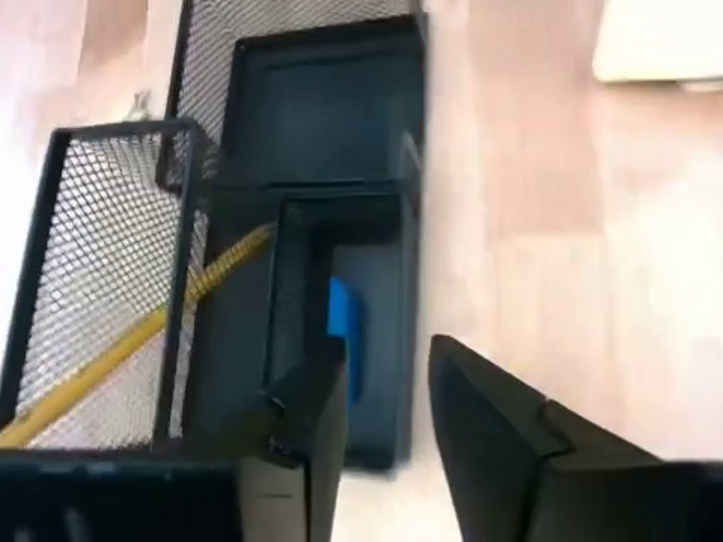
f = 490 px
Operator: Would you say pixel (663, 178) is behind pixel (276, 59), depth-wise, from the camera's view? Yes or no?
Robot: No.
Operator: What is the distance between the camera and pixel (241, 30) in centimeters?
Robot: 25.9
Operator: Is distance camera to pixel (422, 279) smaller than 14 centimeters? Yes or no?
Robot: No.
Operator: Pixel (241, 30) to pixel (91, 142), how far in centimeters?
Robot: 13.2
Operator: Along the viewing direction, how far away is pixel (306, 112) in centimeters?
Robot: 25.1
Operator: Of pixel (91, 142) and pixel (390, 405), which is a longer way from the camera?
Robot: pixel (390, 405)
